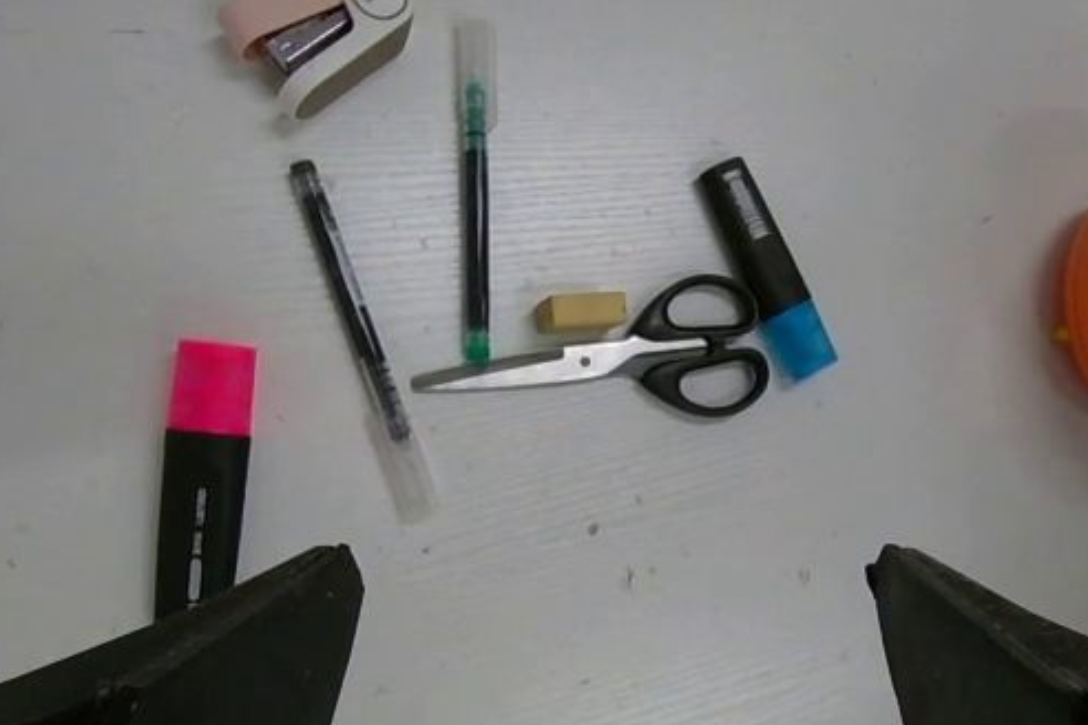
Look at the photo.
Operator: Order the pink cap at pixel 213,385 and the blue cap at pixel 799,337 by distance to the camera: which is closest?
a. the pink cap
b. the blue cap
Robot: a
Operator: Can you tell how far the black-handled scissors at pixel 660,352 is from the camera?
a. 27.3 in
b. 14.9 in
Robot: b
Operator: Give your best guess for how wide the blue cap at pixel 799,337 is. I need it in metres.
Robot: 0.026 m.
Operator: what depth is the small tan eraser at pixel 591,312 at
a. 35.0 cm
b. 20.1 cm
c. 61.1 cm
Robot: a
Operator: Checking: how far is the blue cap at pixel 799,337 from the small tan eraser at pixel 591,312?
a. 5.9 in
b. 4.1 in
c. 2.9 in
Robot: b
